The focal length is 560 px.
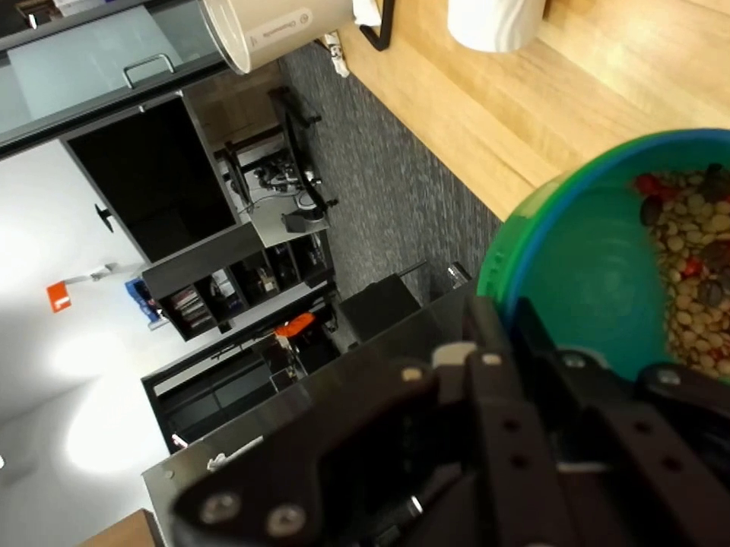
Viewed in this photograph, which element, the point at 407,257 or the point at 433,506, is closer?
the point at 433,506

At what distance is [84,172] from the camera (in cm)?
336.3

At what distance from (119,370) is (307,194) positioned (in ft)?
8.12

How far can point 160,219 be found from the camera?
3907mm

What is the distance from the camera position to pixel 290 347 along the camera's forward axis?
4.97 meters

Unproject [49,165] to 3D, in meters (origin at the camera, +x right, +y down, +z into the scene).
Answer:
(-1.917, -0.661, 3.537)

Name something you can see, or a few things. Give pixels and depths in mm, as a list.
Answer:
- green bowl (598, 304): 198 mm

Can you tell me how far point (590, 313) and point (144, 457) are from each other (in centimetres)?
522.2

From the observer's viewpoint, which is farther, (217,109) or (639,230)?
(217,109)

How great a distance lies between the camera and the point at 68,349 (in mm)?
4747

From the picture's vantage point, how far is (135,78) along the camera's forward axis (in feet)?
10.05

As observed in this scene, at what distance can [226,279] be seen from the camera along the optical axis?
4.54 metres

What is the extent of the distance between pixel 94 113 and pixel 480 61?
10.271 feet

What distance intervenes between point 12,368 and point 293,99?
3.12m

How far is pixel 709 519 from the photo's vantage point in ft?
0.23

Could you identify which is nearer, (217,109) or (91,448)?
(217,109)

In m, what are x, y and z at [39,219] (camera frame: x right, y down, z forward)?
(-2.108, -0.354, 3.783)

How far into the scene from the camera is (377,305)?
9.166 ft
